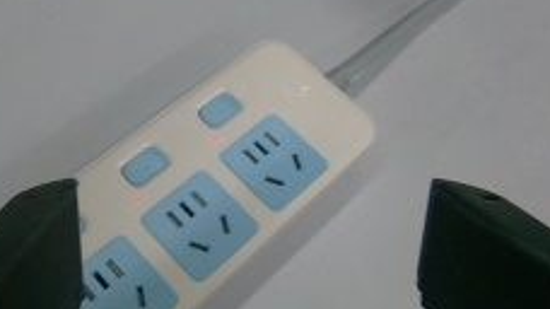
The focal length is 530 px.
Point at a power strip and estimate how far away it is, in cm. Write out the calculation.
Location: (203, 184)
Opposite edges: (118, 145), (236, 273)
Apparent size = √((236 − 118)² + (273 − 145)²) = 174 px
True size ≈ 7.0 cm
Distance = focal length × true size ÷ apparent size = 530 × 7.0 ÷ 174 = 21.3 cm
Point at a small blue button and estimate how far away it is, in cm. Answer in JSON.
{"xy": [150, 162], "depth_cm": 21.2}
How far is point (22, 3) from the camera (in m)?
0.278
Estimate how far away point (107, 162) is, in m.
0.211
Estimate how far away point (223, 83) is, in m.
0.232
